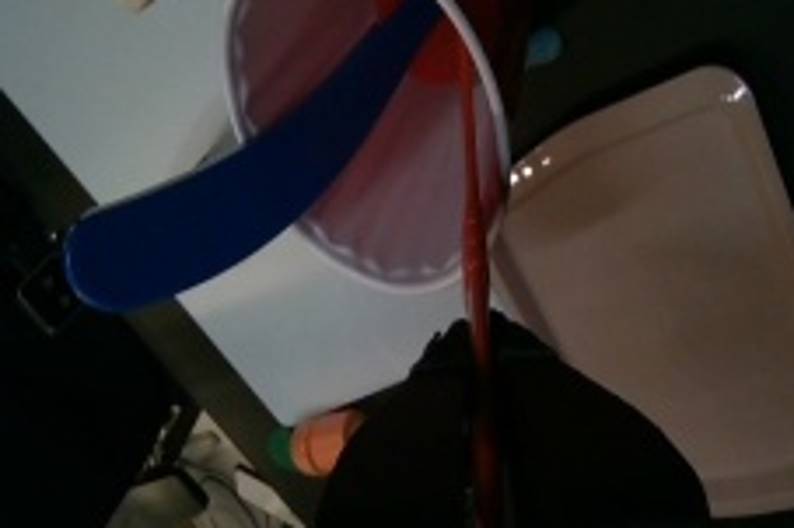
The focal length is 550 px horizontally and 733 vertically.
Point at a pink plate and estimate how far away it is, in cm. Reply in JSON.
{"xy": [697, 274], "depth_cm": 28.2}
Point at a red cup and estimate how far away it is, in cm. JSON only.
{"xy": [302, 26], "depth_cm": 20.0}
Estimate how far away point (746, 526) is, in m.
0.362
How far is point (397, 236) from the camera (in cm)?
21.4
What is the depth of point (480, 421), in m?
0.114
